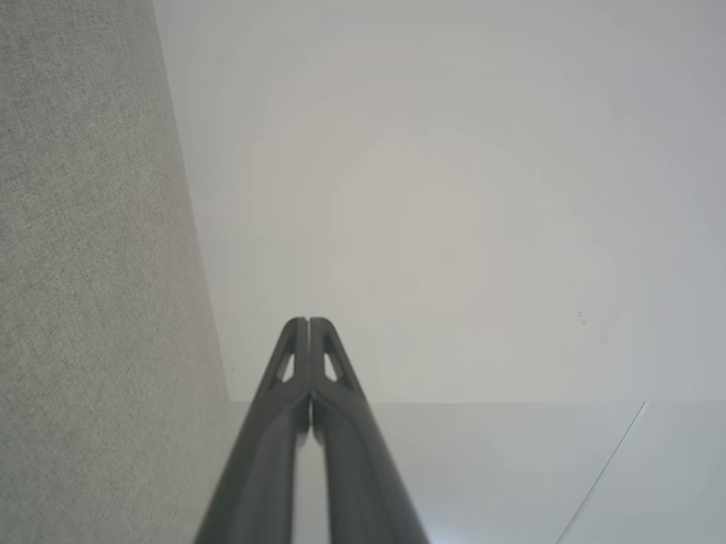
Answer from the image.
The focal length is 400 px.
estimated depth of the spot at pixel 342,276 (cm): 65
the spot at pixel 242,344 vs the spot at pixel 552,117 nearer: spot at pixel 552,117
line length the spot at pixel 242,344 to the spot at pixel 552,117 (cm): 62
distant one of the spot at pixel 50,386, the spot at pixel 696,92: spot at pixel 696,92
range to the spot at pixel 13,375 (cm): 15
Euclidean distance the spot at pixel 13,375 to the spot at pixel 93,423 (cm): 7
estimated depth of the spot at pixel 93,423 (cm): 21
